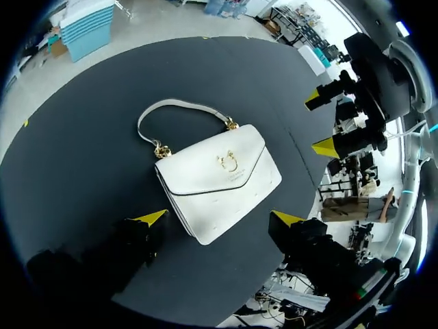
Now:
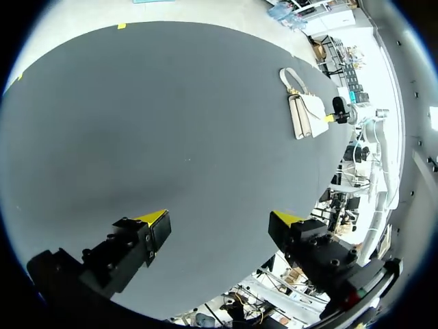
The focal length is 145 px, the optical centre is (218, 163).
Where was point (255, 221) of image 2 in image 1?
[202, 264]
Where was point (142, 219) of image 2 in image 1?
on the gripper
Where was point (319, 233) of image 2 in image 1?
on the gripper
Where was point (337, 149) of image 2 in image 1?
[322, 116]
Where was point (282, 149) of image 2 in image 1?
hidden
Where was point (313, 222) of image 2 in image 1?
on the gripper
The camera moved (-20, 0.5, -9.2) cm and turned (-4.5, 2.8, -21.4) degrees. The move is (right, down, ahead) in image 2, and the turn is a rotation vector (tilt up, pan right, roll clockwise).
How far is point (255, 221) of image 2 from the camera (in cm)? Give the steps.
Match in image 1: (202, 264)
Lens distortion: too large to triangulate
Depth ≈ 33.2 cm
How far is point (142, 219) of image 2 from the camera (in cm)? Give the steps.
Match in image 1: it moves with the camera, so can't triangulate
Depth ≈ 8.4 cm
